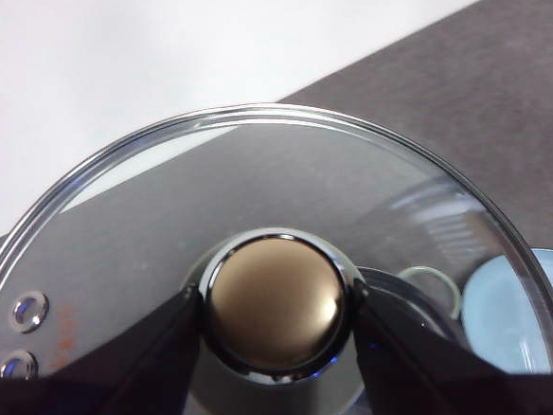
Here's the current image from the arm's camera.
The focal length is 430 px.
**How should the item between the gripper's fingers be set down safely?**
Lower it slowly and gently so that it doesn't crack or chip.

**Estimate the distance from the camera to the spot at (31, 79). Give it in inches. Format: JSON**
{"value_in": 23.2}

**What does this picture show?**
It shows a clear lid with a metal rim seen from above, with its brown-topped knob between dark gripper fingers.

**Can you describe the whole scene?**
A see-through lid with a shiny rim and a brown-topped knob fills much of the view, with dark gripper fingers on either side of the knob. Beneath it is a grey surface, with a white area at the upper left. A light blue rounded object and a dark round item with a shiny edge are at the lower right.

**closest to cam between the spot at (347, 122) and the point at (506, 311)? Format: JSON**
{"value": "spot at (347, 122)"}

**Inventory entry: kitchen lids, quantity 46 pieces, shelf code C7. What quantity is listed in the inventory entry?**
46 pieces

**depth of the spot at (200, 297)
Give it in inches. Format: JSON**
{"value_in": 4.8}

